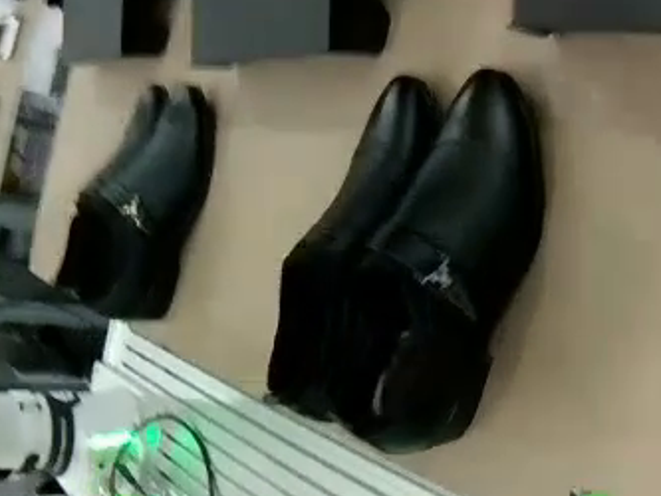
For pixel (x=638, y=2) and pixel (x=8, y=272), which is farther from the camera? Pixel (x=8, y=272).
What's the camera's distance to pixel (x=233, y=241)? Roughly 72.8 cm.
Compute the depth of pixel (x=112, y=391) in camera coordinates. Roughly 107.5 cm.
